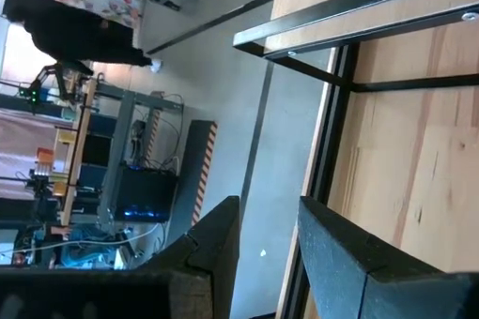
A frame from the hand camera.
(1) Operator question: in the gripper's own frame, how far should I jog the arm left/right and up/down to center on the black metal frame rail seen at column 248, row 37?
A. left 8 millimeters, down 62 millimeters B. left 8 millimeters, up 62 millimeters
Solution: B
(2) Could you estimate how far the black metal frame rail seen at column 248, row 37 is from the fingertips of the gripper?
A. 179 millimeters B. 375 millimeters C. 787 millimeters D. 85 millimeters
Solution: A
